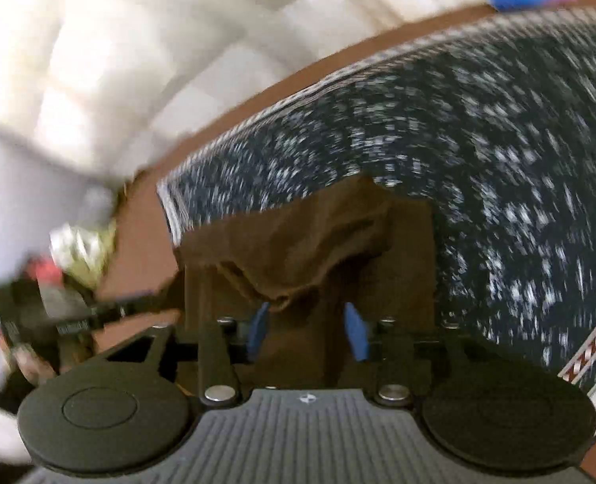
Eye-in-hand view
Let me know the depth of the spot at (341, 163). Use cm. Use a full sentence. The depth of the spot at (341, 163) is 28.4 cm.
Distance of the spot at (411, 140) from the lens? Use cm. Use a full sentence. Judging by eye, the spot at (411, 140) is 23.6 cm from the camera.
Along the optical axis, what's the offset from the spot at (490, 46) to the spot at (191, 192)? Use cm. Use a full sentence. Subtracting the depth of the spot at (490, 46) from that of the spot at (191, 192) gives 30.0 cm.
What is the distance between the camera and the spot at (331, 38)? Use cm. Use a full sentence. The distance between the lens and the spot at (331, 38) is 39.0 cm.
